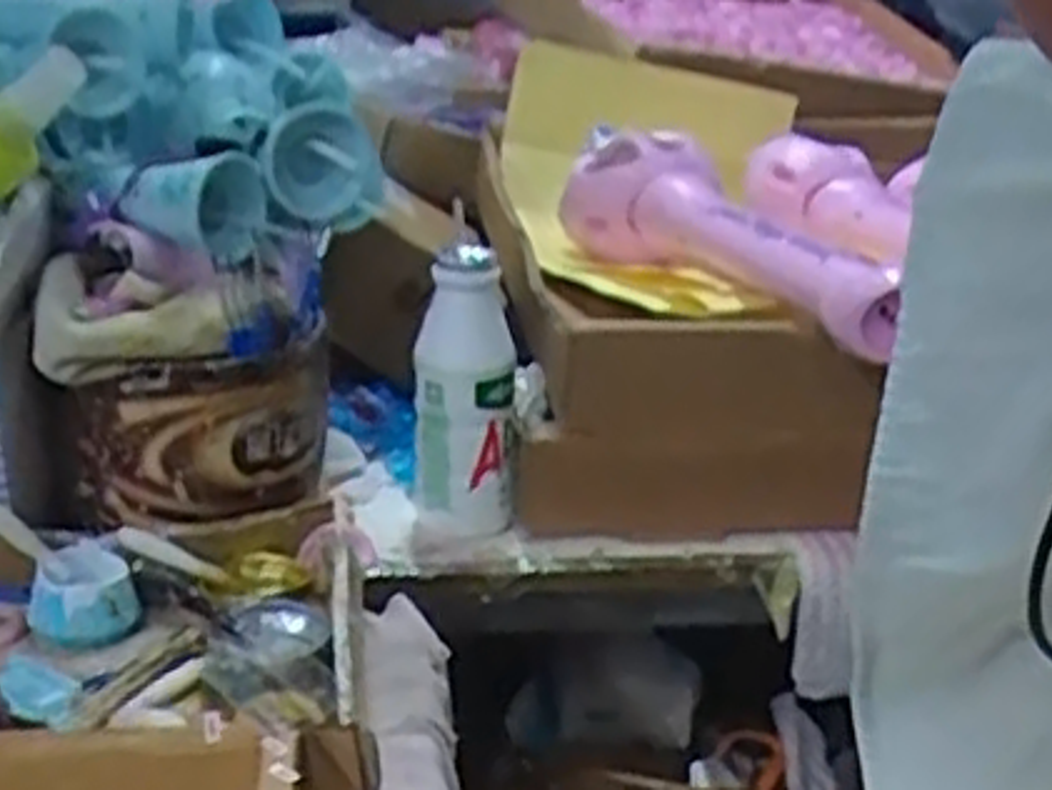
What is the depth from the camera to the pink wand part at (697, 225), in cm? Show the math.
Opposite edges: (571, 168), (899, 294)
Real size across the view: about 20.2 cm
Size in the image = sqrt((899 - 571)^2 + (294 - 168)^2) = 351 px
Focal length: about 1430 px
Distance = focal length * real size / size in the image = 1430 * 20.2 / 351 = 82.3 cm
